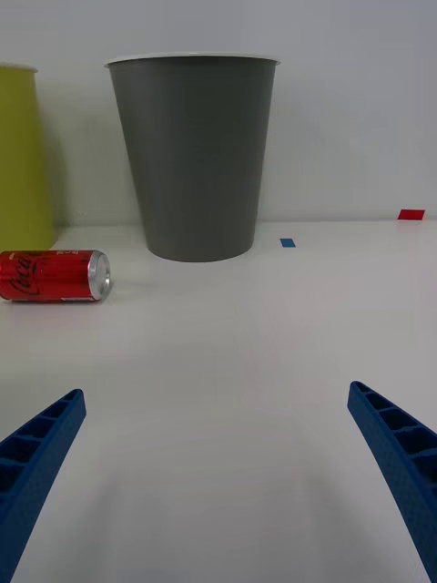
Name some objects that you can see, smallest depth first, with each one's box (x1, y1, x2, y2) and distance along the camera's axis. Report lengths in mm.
1. red soda can: [0, 251, 111, 302]; 352 mm
2. dark gray bucket: [107, 54, 278, 261]; 382 mm
3. yellow bucket: [0, 65, 55, 251]; 468 mm

